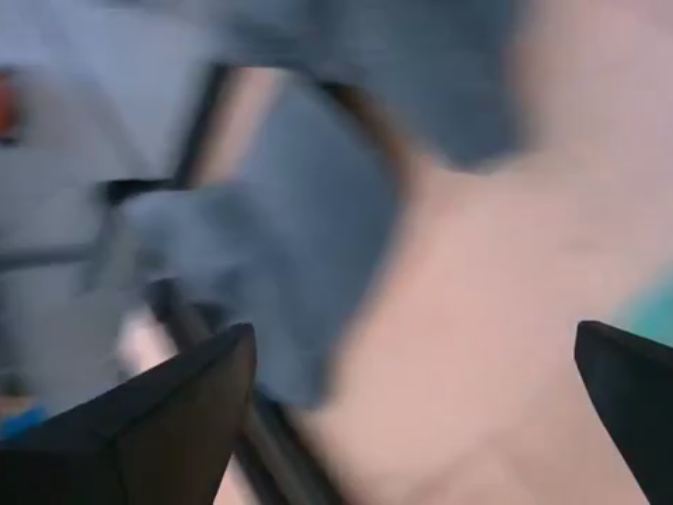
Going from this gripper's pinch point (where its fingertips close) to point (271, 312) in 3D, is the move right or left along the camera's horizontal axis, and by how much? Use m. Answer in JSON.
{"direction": "left", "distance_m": 0.060}

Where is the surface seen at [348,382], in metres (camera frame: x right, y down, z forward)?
(0.008, 0.084, 0.294)

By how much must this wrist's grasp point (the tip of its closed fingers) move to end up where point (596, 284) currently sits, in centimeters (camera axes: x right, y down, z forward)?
(9.4, -0.7, 7.9)

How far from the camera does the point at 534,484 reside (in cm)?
21.5

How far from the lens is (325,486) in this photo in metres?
0.30

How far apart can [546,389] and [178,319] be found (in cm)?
30.6

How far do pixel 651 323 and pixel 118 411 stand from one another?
7.58 inches

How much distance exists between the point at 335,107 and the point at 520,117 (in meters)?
0.12

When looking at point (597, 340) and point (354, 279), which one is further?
point (354, 279)

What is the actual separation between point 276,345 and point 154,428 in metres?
0.24

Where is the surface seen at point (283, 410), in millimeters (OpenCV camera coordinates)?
(-38, 115, 332)

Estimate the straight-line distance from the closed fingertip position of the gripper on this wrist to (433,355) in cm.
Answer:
14.8

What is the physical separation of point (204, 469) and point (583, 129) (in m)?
0.19

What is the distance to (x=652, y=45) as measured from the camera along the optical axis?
165mm

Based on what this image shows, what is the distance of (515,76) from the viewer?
0.665ft

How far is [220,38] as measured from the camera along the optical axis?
13.07 inches

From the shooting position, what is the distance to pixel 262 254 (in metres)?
0.30

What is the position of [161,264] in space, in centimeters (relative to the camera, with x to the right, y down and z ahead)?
(-15.1, 1.1, 40.6)

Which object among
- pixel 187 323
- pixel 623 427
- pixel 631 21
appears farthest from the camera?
pixel 187 323

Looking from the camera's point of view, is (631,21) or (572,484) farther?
(572,484)

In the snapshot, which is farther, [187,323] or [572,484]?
[187,323]

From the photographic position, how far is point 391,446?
0.27 m

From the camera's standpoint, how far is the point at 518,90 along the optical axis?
0.20m

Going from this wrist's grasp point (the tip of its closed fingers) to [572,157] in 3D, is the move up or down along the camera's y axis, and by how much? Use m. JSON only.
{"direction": "up", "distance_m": 0.061}

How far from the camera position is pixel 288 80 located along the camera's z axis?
11.73 inches

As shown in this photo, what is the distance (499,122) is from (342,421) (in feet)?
0.70

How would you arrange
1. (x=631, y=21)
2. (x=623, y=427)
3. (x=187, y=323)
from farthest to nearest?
(x=187, y=323) → (x=631, y=21) → (x=623, y=427)
